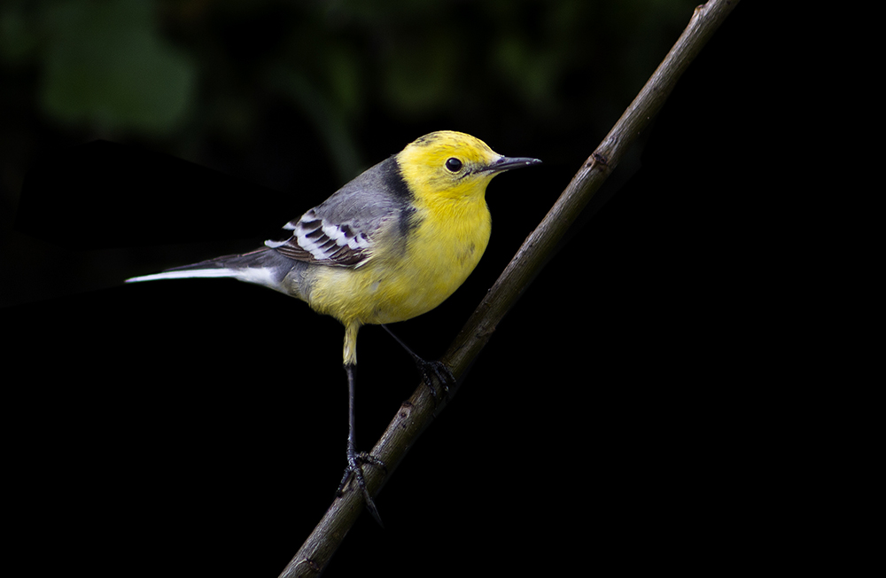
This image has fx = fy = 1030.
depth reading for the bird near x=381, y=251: 29.2 cm
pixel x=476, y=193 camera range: 28.6 cm
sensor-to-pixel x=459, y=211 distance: 28.7 cm
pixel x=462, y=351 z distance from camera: 28.9 cm
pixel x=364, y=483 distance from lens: 28.3 cm
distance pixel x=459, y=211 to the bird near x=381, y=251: 2.5 cm
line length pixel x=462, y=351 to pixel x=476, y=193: 4.4 cm
